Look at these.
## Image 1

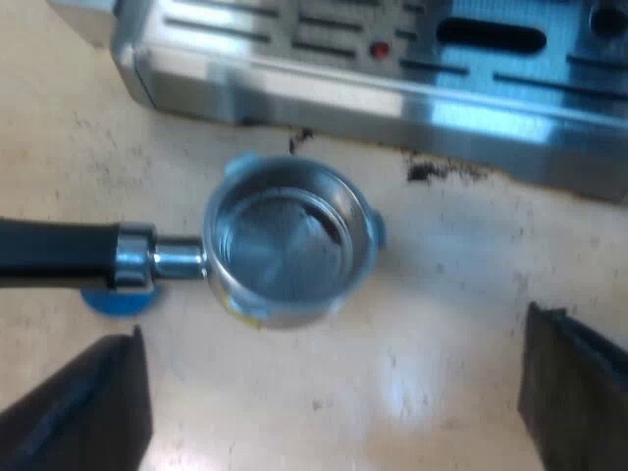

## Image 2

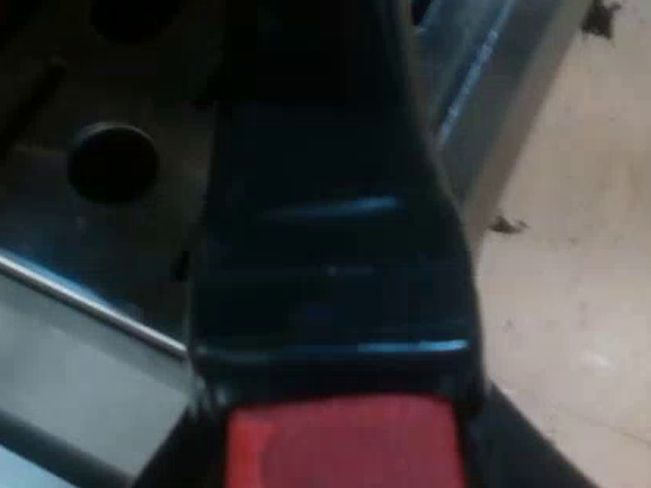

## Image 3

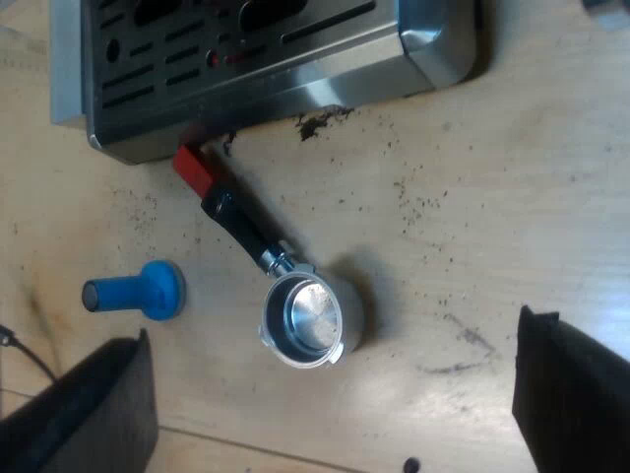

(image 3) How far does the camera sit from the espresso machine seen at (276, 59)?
35.8 cm, roughly.
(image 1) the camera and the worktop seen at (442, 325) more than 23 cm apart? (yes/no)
Yes.
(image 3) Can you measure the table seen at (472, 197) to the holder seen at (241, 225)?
Around 16.3 cm, point to point.
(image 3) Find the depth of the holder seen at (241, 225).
41.9 cm, roughly.
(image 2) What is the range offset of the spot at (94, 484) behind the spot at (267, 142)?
7.3 cm.
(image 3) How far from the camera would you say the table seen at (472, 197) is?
Close to 33.8 cm.
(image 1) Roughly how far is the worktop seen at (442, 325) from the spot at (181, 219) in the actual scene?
Roughly 17.6 cm.
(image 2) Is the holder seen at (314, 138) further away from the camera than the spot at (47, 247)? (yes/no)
No.
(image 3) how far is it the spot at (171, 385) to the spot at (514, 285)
Somewhere around 30.7 cm.
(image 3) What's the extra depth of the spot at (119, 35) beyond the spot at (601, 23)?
20.3 cm more distance.
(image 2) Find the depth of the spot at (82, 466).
Maybe 17.1 cm.
